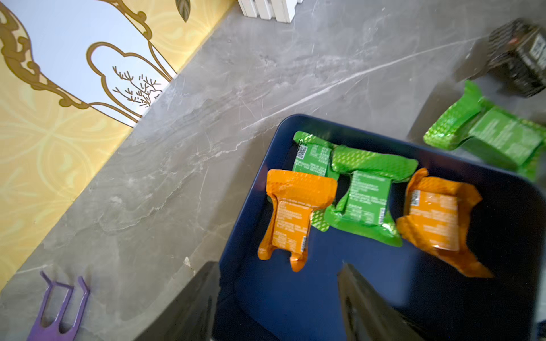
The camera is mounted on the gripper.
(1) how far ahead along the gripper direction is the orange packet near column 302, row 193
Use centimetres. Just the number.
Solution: 9.3
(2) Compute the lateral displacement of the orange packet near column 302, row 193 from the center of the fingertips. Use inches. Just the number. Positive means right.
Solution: 1.1
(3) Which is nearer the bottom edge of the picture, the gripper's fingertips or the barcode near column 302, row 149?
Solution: the gripper's fingertips
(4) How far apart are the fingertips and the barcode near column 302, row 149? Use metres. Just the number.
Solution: 0.131
